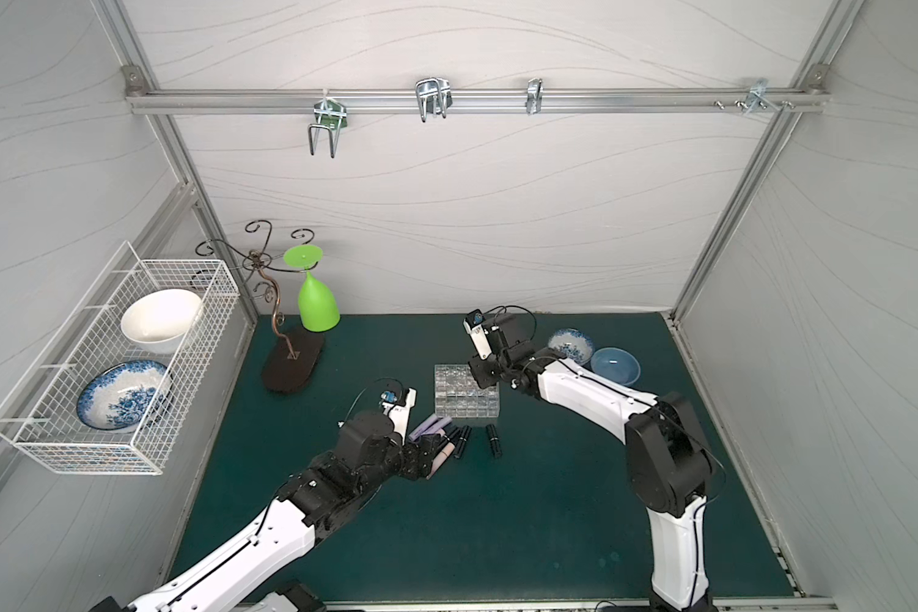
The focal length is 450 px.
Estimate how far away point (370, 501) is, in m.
0.682
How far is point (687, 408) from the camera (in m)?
0.556
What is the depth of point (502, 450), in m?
0.965
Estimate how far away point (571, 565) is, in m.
0.824
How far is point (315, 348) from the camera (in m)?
1.133
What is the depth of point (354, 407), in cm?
58.1
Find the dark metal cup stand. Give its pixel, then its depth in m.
(289, 368), 1.101 m
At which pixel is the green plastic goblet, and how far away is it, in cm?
(319, 312), 94.4 cm
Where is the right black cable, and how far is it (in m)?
(594, 611), 0.744 m
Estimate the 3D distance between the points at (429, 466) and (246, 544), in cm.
29.5
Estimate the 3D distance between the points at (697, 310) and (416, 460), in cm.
94.0
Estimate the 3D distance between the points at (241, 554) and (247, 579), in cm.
2.7
